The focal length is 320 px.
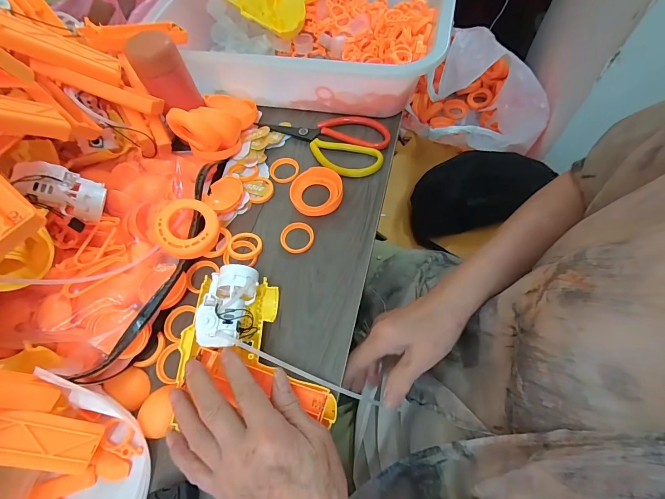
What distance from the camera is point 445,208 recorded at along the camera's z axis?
0.595m

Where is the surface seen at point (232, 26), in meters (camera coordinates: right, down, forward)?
(-0.154, -0.344, 0.495)

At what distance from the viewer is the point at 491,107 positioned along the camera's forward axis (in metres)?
0.669

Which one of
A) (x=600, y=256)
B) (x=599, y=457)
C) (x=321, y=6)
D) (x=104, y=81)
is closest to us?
(x=599, y=457)

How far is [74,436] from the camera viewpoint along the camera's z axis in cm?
23.4

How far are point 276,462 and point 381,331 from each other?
126mm

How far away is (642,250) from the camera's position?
176mm

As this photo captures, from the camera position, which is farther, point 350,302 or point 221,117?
point 221,117

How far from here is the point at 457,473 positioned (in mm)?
243

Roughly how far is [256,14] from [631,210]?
554 millimetres

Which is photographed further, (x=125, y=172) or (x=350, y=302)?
(x=125, y=172)

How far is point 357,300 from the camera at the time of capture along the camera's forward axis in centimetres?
31.0

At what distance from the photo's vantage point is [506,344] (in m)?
0.246

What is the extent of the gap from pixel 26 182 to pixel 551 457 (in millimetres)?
432

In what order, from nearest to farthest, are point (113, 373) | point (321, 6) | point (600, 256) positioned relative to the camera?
point (600, 256) → point (113, 373) → point (321, 6)

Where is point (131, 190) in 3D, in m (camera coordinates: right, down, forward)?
(-0.212, -0.063, 0.339)

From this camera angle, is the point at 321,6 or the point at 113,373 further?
the point at 321,6

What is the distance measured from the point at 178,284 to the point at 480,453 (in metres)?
0.278

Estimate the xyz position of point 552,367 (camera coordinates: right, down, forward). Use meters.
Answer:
(0.128, 0.069, 0.187)

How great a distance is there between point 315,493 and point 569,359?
17.0cm

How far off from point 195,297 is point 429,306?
8.88 inches

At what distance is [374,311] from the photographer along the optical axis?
0.470 m

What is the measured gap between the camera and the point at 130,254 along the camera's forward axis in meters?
0.311
